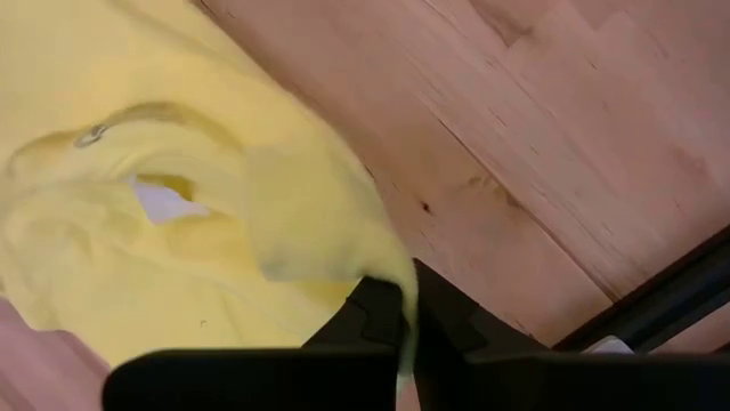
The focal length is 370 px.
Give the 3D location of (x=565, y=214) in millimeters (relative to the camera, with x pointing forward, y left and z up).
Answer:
(207, -113, -3)

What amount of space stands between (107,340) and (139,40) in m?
0.205

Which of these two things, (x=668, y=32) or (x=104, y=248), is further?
(x=104, y=248)

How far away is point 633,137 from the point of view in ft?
0.637

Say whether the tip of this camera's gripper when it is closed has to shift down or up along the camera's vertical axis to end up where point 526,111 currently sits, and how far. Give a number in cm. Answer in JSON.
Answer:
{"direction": "up", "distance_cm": 7.2}

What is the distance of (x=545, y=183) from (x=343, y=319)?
0.178 meters

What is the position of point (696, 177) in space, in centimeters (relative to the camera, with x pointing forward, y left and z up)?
(19.2, -17.5, 1.6)

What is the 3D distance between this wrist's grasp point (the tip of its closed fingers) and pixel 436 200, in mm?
116

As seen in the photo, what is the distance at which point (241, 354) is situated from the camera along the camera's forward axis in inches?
1.36

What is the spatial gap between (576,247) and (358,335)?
191 mm

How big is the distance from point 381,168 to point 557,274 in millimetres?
120

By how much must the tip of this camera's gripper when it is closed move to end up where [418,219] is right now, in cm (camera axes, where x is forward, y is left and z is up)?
(11.3, -2.1, 1.2)

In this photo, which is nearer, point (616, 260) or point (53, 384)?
point (616, 260)

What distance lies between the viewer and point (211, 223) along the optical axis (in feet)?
0.684

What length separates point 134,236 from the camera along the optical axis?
225 mm

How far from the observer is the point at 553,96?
19.7 cm

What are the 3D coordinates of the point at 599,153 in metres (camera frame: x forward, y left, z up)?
(0.198, -0.127, 0.030)

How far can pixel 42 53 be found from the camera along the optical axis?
215 mm

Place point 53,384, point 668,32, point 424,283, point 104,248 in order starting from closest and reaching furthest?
point 424,283
point 668,32
point 104,248
point 53,384

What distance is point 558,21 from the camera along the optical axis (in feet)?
0.625

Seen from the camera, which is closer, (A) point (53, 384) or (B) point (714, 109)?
(B) point (714, 109)

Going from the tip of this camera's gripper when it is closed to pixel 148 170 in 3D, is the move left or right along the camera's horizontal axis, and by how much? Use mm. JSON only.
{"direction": "left", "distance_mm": 130}

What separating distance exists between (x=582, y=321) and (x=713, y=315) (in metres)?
0.061

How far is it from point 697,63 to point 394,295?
0.698ft

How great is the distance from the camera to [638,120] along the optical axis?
0.192 metres

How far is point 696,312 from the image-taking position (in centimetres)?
18.8

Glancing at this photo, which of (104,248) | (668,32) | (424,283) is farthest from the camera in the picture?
(104,248)
